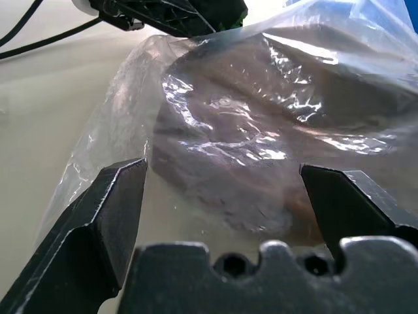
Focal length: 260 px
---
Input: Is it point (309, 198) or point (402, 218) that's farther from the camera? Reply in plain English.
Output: Point (309, 198) is farther.
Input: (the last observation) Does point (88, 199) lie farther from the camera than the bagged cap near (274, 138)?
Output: No
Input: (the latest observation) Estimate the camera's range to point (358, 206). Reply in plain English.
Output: Looks like 6.9 centimetres.
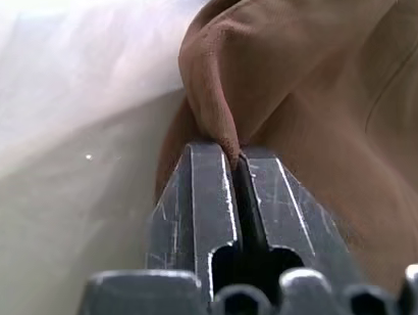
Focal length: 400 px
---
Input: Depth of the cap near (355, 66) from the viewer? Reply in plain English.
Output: I'd estimate 14.2 centimetres.
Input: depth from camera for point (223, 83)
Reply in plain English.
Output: Roughly 10.1 centimetres from the viewpoint.
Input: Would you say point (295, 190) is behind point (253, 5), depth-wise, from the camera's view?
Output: No
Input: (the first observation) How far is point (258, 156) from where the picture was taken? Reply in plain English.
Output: Maybe 12.2 centimetres.
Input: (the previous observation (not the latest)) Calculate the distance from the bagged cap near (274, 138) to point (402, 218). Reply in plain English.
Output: 7.1 centimetres
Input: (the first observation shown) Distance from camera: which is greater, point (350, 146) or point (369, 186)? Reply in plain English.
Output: It would be point (350, 146).
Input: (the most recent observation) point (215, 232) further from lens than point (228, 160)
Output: No
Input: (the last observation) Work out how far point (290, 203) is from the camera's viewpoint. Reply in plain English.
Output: Looks like 7.2 centimetres.
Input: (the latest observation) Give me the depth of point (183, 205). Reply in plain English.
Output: Around 7.0 centimetres.
